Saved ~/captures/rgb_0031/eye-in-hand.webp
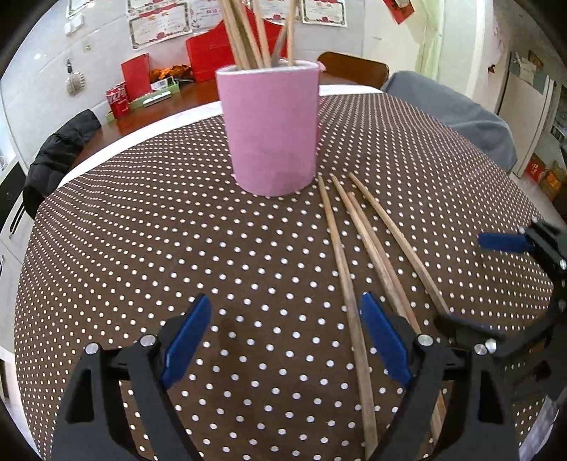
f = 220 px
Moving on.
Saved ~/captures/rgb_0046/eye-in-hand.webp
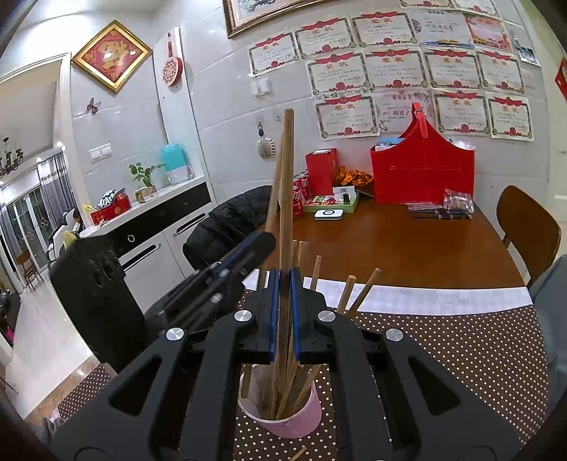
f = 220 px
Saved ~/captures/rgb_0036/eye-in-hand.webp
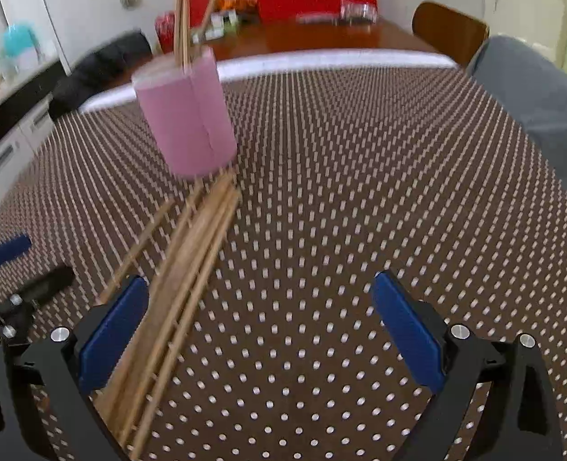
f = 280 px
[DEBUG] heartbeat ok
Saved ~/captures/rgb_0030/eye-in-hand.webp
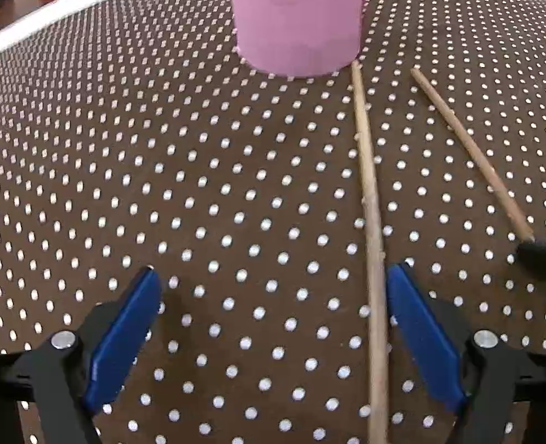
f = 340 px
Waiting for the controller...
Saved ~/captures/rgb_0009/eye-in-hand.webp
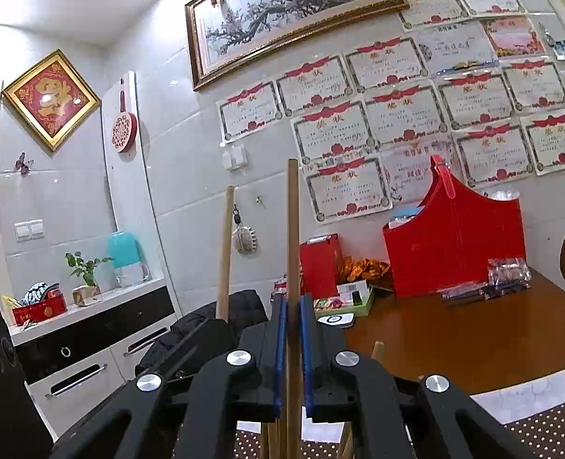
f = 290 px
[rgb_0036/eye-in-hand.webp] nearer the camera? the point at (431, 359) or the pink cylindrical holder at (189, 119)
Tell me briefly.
The point at (431, 359), it seems.
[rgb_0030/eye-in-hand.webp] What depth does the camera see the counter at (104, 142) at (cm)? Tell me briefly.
Looks like 16.6 centimeters.
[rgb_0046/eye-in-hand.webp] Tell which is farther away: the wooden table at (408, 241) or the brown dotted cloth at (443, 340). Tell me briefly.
I think the wooden table.
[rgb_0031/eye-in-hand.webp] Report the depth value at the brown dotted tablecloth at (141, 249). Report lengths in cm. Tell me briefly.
15.5 centimeters.
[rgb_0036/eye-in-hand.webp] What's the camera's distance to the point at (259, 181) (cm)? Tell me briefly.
Roughly 24.8 centimeters from the viewpoint.
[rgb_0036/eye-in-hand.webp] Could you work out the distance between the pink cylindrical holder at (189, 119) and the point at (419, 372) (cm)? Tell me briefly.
They're about 23.8 centimeters apart.
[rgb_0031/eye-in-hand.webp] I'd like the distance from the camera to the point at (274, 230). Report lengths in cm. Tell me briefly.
Close to 16.5 centimeters.
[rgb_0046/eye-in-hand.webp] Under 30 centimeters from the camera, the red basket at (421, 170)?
No
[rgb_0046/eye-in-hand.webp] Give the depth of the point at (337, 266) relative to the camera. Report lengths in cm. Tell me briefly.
It's about 50.0 centimeters away.
